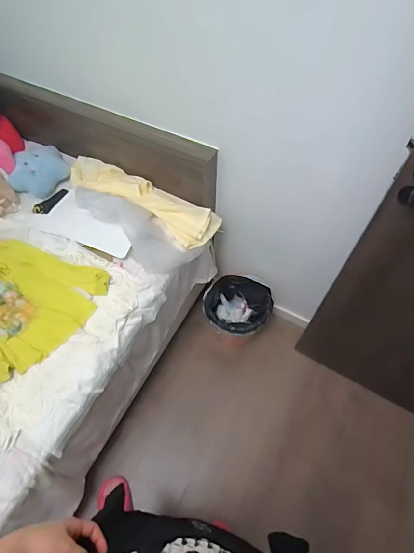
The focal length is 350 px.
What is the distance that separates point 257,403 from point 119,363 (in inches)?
26.04

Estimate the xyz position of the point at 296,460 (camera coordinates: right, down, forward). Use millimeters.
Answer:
(335, 686, 1320)

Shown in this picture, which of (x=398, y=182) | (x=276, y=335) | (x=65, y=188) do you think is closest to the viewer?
(x=398, y=182)

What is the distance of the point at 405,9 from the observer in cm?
96.8

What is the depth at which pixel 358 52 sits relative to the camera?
1073 millimetres

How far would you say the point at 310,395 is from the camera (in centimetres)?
141.8

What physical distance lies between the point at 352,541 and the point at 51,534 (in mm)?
1117

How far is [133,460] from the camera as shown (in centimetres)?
132.3

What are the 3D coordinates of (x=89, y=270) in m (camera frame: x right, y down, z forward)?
(-0.365, -0.017, 1.091)

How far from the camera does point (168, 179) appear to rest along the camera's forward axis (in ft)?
3.98

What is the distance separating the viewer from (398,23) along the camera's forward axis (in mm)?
996

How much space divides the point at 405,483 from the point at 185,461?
31.27 inches

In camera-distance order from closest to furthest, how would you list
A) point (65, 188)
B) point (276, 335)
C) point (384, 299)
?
1. point (384, 299)
2. point (65, 188)
3. point (276, 335)

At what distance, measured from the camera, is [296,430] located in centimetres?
136.3

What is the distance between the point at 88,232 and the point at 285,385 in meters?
0.98

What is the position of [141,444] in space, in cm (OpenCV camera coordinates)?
(-25.1, 63.9, 134.7)

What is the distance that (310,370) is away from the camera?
1.49 meters

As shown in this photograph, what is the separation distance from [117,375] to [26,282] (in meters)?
0.40

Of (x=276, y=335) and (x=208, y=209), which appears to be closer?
(x=208, y=209)

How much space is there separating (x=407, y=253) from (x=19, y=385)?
1045mm

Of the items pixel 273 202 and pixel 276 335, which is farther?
pixel 276 335

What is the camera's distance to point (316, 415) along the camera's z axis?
1.37 meters

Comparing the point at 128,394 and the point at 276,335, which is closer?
the point at 128,394
